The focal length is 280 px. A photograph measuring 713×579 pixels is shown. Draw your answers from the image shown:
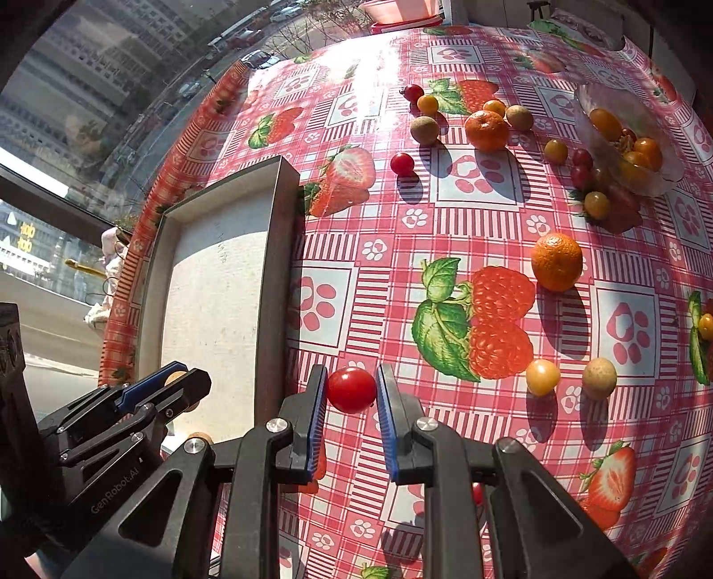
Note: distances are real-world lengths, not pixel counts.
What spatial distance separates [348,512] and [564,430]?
0.166m

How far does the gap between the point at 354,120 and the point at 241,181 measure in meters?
0.143

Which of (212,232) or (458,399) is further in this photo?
(212,232)

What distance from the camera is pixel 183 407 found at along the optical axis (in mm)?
134

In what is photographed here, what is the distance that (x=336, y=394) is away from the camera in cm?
10.6

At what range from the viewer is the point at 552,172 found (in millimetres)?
165

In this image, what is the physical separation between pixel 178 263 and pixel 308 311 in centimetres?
22.0

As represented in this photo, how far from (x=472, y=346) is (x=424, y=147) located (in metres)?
0.180

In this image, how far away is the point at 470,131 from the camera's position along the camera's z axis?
0.178 m

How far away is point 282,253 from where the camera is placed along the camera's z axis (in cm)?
22.2

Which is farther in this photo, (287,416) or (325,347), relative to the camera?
(325,347)

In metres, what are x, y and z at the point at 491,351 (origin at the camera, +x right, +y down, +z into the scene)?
(0.092, 0.031, 0.160)

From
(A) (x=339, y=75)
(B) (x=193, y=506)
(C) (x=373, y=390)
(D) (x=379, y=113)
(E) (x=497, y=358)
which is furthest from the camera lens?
(A) (x=339, y=75)

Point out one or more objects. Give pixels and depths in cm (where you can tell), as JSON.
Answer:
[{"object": "red cherry tomato", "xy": [351, 390], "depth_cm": 10.5}, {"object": "clear plastic container", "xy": [669, 147]}, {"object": "orange mandarin", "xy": [557, 262], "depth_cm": 12.8}, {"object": "tray", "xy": [214, 303], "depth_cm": 25.8}, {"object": "longan", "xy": [600, 379]}, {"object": "tablecloth", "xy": [392, 276], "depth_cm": 19.9}]

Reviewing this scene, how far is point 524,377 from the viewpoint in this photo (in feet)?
0.480

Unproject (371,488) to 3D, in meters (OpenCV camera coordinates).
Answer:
(0.015, 0.133, 0.164)

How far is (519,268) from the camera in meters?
0.164

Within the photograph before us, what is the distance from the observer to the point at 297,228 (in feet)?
0.811
